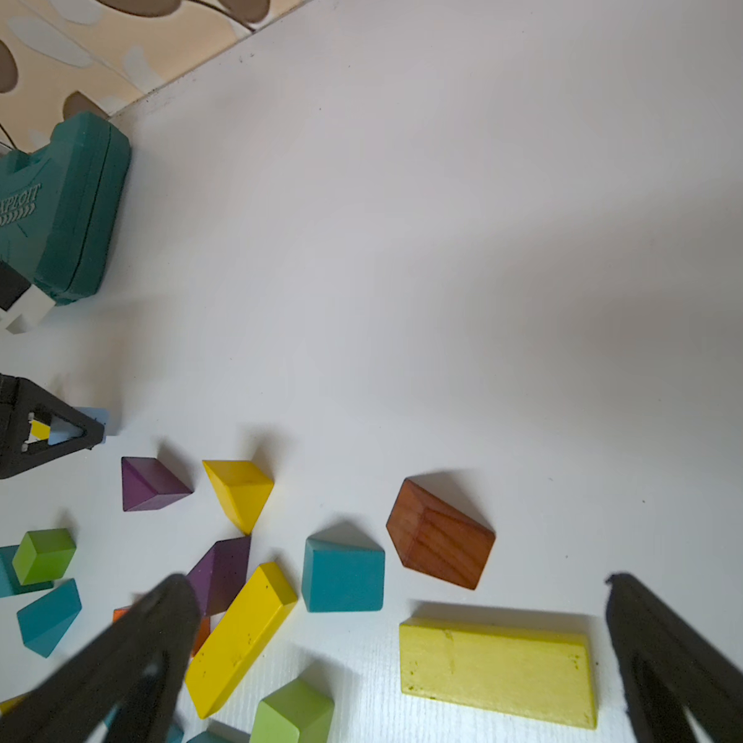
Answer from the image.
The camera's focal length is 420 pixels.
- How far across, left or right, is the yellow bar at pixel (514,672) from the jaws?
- right 2.1 inches
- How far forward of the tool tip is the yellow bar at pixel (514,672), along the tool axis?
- ~1.8 inches
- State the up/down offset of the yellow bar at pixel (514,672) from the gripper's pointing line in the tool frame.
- down 4.3 inches
